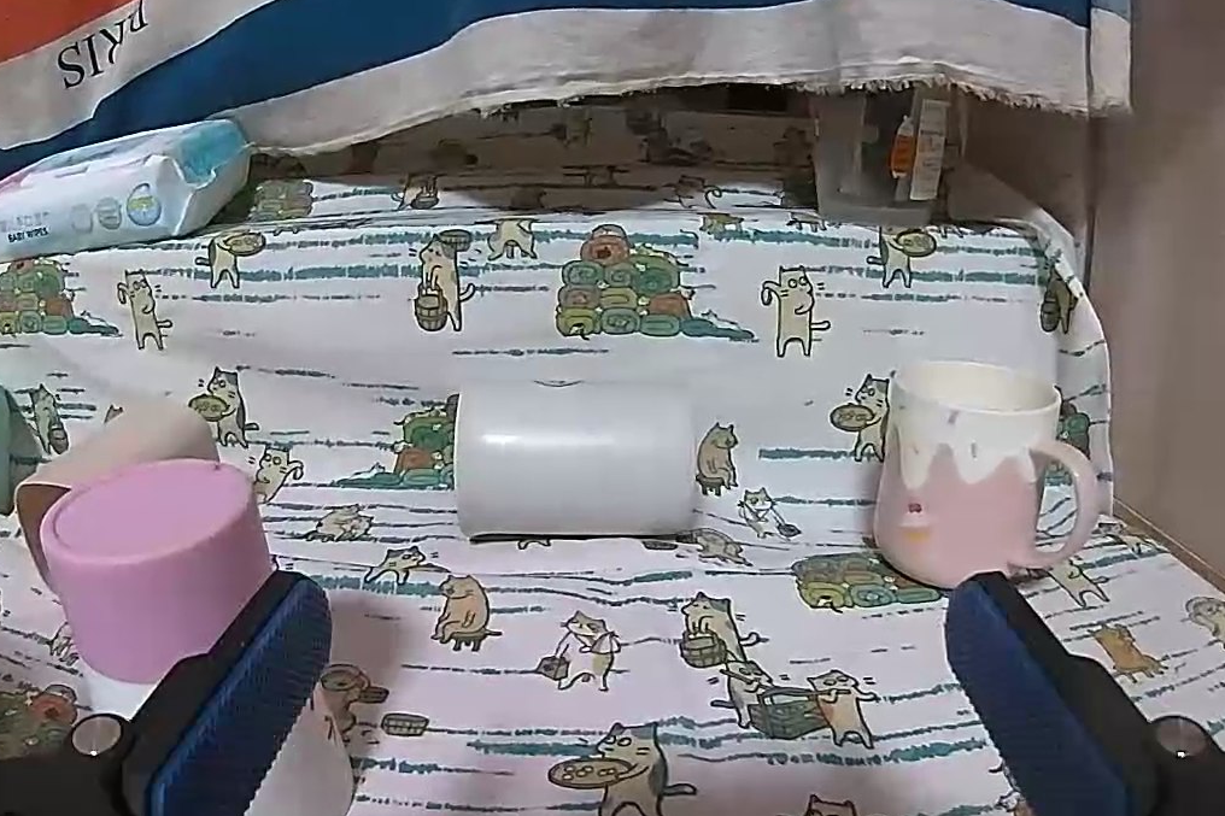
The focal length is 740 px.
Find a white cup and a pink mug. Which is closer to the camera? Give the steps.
White cup: pixel (550, 461), depth ≈ 33.4 cm
Pink mug: pixel (972, 433), depth ≈ 29.1 cm
Depths: 29.1 < 33.4
Answer: pink mug
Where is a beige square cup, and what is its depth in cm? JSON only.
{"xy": [154, 427], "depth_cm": 31.1}
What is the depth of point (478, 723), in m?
0.23
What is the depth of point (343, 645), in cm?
27.2
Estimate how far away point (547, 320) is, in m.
0.41
